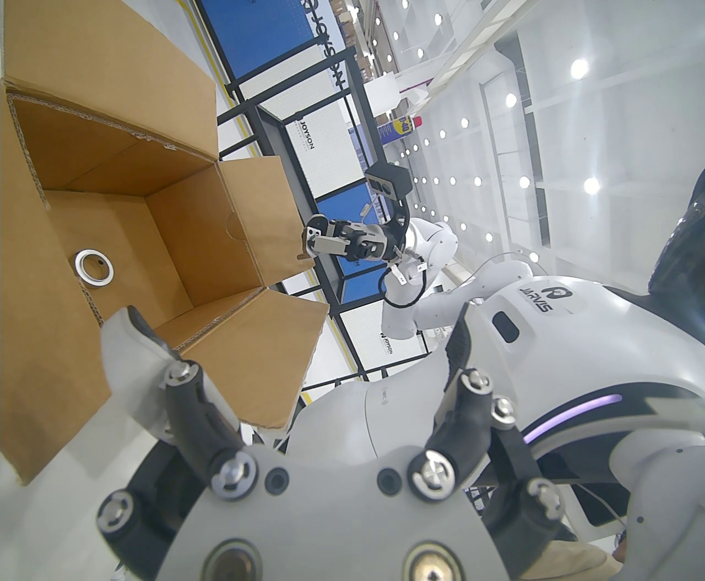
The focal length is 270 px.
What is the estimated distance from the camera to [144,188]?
426 mm

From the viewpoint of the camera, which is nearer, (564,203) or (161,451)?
(161,451)

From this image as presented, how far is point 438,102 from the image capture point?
547.7cm

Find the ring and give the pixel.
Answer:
[93, 269]

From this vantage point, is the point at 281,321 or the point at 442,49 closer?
the point at 281,321

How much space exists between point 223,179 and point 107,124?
20.7 cm

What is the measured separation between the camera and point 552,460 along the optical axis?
0.300 m

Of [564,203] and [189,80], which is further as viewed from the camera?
[564,203]

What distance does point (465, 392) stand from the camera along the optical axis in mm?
77

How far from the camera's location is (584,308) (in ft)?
1.011

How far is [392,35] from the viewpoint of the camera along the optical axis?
451.6 centimetres

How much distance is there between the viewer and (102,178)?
0.340 m

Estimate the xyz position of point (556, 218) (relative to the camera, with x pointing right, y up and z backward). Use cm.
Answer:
(374.6, 130.5, -431.5)

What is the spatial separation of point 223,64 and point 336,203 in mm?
1863

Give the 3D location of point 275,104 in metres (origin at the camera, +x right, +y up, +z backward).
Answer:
(-0.652, 2.035, -2.740)

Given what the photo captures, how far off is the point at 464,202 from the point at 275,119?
19.733 feet

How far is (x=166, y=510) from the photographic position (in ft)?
0.215

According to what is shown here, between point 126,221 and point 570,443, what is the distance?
26.85 inches
